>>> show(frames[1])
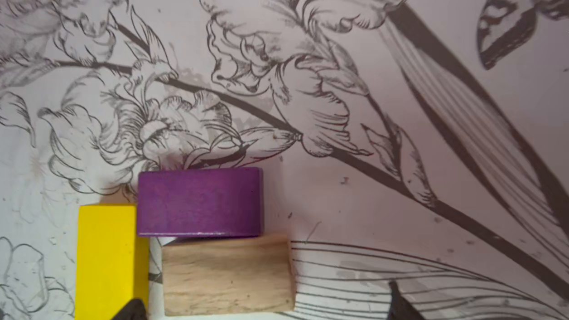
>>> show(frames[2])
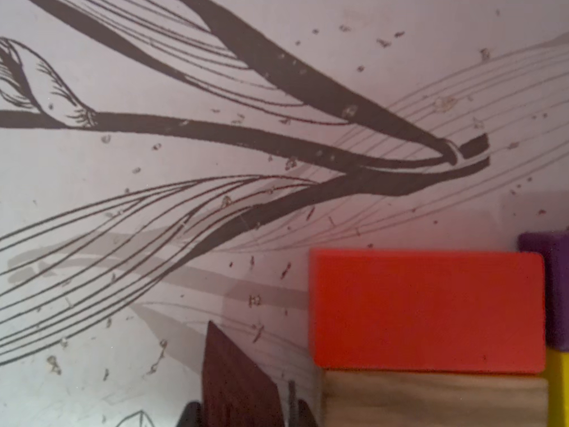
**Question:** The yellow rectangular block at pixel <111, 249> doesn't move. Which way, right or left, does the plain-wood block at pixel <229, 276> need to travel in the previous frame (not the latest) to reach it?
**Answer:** left

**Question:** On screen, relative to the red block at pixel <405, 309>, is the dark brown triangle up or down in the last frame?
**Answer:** down

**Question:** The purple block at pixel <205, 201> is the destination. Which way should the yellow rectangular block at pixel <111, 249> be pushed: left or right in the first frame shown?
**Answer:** right

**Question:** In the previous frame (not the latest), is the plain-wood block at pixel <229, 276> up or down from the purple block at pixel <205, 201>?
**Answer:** down

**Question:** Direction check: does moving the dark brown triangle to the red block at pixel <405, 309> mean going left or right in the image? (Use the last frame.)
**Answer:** right

